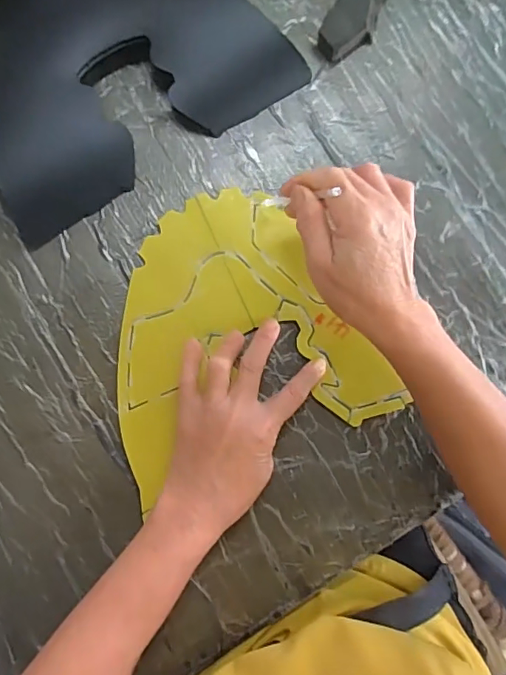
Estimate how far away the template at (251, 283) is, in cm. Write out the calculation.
Opposite edges: (141, 510), (412, 398)
Actual span ~ 23.7 cm
Span in the image = sqrt((412 - 141)**2 + (510 - 398)**2) = 293 px
Focal length ~ 500 px
Distance = focal length * actual span / span in the image = 500 * 23.7 / 293 = 40.4 cm
